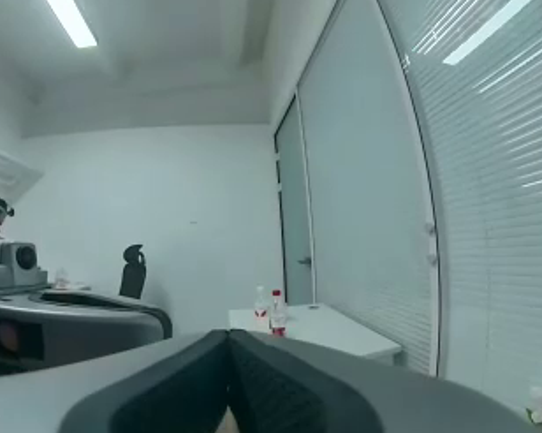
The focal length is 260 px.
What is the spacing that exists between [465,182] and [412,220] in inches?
10.11

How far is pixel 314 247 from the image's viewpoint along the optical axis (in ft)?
6.167

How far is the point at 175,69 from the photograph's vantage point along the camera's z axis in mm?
2828

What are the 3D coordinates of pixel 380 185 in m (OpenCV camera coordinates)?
(0.457, -0.123, 1.089)

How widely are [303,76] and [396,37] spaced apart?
109.6 cm

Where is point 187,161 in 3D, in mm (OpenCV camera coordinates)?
(-887, -594, 2722)

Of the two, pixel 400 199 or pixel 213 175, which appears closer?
pixel 400 199

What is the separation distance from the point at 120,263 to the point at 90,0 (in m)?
2.667

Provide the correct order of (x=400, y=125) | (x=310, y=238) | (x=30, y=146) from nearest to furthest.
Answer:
(x=400, y=125) → (x=310, y=238) → (x=30, y=146)

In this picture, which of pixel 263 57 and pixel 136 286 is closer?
pixel 136 286

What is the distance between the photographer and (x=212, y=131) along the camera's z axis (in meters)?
2.818

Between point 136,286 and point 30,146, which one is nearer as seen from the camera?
point 136,286

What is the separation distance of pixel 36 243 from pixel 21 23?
2411 millimetres

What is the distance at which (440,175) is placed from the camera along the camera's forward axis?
0.777m

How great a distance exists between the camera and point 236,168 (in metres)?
2.820

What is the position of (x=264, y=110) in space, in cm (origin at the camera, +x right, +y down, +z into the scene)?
(-4.9, -123.6, 297.8)

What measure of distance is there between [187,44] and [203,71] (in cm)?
37.0

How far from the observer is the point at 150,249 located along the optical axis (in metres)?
2.550

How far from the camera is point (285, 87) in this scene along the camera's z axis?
2.245m

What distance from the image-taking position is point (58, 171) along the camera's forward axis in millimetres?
2429

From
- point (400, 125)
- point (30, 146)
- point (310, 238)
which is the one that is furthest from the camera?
point (30, 146)

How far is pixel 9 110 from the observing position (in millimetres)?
2088

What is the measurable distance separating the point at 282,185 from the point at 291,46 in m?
1.317
